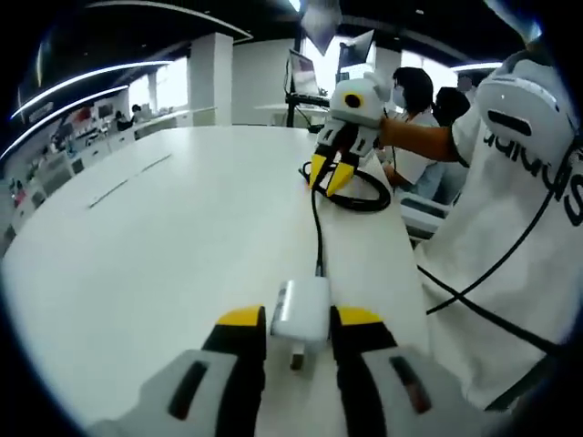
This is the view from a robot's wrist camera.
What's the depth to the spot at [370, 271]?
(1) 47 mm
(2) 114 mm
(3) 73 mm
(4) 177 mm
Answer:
(4) 177 mm
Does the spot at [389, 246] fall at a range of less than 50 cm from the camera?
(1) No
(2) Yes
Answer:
(2) Yes
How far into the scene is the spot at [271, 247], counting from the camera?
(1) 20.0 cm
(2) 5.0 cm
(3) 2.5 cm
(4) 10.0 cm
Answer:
(1) 20.0 cm
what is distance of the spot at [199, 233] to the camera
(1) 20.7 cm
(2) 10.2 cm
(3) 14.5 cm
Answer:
(1) 20.7 cm
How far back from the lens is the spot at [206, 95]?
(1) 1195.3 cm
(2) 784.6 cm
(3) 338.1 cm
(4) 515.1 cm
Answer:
(3) 338.1 cm
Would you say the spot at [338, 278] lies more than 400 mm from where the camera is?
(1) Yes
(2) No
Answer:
(2) No
